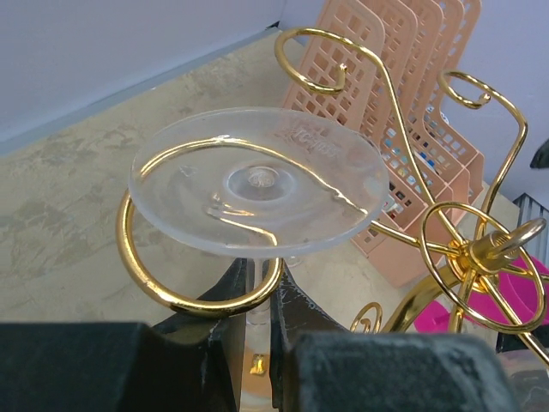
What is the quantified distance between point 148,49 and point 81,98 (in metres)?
0.139

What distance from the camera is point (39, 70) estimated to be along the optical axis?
1.389 ft

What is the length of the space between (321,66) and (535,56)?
47.8cm

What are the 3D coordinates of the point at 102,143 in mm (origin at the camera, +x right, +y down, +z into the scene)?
(-253, -94, 476)

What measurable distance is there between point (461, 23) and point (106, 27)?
56.4 centimetres

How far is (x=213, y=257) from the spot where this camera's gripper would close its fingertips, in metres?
0.304

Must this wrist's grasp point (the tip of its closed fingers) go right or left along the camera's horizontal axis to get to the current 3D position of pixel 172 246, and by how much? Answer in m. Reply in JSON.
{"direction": "left", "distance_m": 0.128}

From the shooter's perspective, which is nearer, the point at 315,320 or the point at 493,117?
the point at 315,320

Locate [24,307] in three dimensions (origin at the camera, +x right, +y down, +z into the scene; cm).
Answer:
(-26.2, 10.2, 34.0)

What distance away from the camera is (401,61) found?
1.422ft

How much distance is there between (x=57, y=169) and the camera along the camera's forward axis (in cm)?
43.2

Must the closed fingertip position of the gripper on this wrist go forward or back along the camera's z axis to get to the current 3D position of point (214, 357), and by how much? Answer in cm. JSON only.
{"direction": "back", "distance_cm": 10.6}

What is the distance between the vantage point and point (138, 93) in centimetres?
55.1

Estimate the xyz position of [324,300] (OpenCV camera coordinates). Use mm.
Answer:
(63, 127, 460)

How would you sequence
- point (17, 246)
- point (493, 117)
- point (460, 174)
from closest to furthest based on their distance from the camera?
point (17, 246)
point (460, 174)
point (493, 117)

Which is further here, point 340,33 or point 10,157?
point 10,157

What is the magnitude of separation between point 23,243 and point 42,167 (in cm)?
10.9

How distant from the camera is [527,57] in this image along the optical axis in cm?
62.4

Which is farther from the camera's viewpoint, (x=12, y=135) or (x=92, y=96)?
(x=92, y=96)

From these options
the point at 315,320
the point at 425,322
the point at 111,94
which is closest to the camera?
the point at 315,320

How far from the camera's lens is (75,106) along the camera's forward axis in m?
0.498

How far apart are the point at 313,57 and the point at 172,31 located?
28.9 centimetres

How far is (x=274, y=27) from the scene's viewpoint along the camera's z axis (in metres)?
0.838

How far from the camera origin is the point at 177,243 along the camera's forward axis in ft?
1.423

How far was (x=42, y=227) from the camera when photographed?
38.8 cm

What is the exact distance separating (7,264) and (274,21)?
2.523ft

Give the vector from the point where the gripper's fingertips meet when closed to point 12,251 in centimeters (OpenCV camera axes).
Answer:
(-28.6, 2.2, 21.5)
